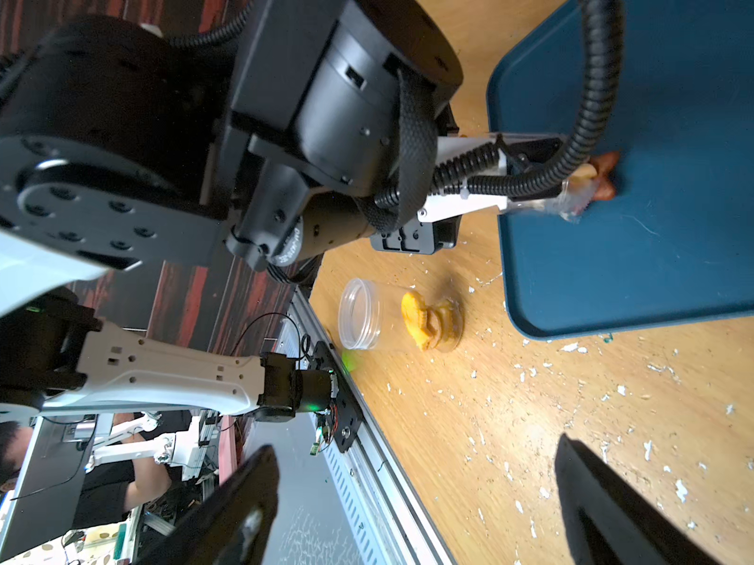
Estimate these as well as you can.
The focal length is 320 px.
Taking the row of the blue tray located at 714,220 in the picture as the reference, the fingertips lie below it.
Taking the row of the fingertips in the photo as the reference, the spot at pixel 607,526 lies below it.
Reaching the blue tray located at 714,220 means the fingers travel 0.20 m right, 0.03 m up and 0.14 m forward.
